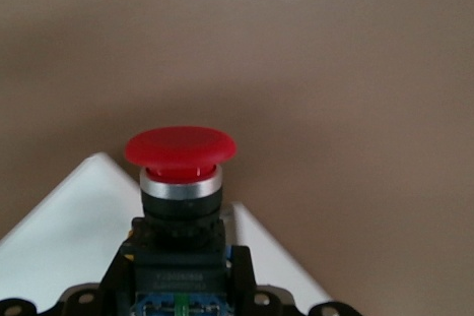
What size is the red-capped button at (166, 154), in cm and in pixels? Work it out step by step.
Physical span ≈ 3.8 cm
Edges: (125, 154), (233, 154)
Span in the image = 233 − 125 = 108 px
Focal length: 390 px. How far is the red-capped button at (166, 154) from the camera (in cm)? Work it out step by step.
Depth = focal length × physical span / span in the image = 390 × 3.8 / 108 = 13.7 cm
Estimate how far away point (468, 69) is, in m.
0.421
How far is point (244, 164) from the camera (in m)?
0.450
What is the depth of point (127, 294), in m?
0.137
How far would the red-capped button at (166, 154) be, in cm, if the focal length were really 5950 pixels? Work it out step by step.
Depth = focal length × physical span / span in the image = 5950 × 3.8 / 108 = 209.4 cm
